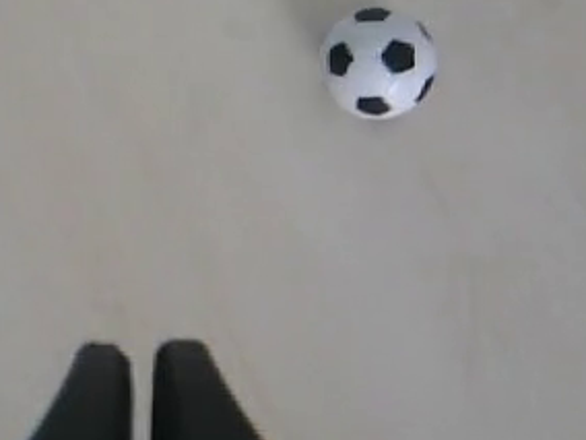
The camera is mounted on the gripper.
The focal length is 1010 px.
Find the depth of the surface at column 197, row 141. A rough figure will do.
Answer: 34 centimeters
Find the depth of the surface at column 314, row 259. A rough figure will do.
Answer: 34 centimeters
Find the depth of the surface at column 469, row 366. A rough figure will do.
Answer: 33 centimeters
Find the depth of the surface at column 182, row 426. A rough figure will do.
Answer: 10 centimeters
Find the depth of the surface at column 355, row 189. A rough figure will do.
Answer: 34 centimeters
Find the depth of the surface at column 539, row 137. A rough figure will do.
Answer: 35 centimeters
